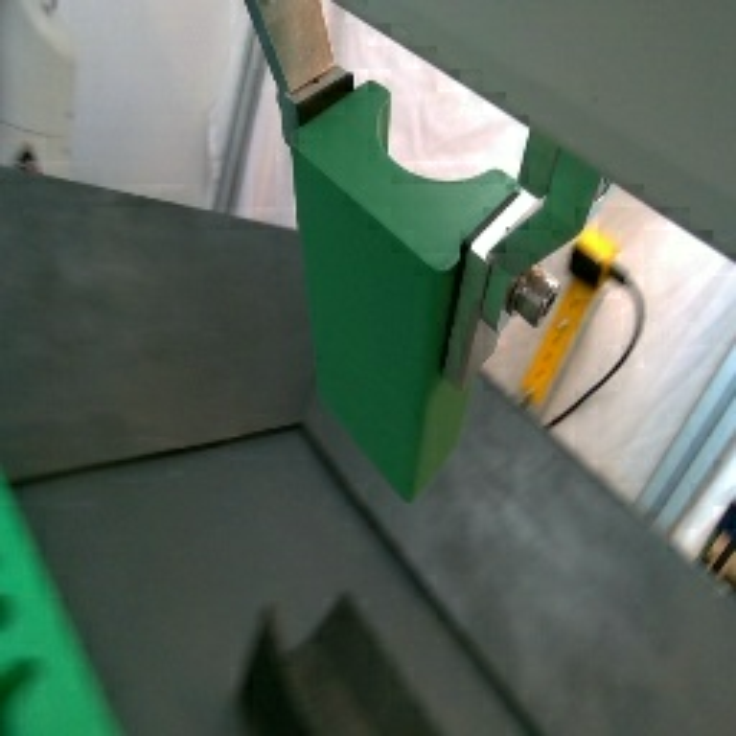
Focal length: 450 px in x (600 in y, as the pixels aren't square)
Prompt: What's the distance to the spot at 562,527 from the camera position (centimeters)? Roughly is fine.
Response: 49 centimeters

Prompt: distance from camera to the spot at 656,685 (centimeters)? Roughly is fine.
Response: 41 centimeters

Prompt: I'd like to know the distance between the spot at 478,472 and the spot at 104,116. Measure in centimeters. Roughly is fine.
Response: 86 centimeters

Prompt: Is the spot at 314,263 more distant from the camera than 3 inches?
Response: yep

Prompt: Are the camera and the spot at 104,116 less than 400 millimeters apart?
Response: nope

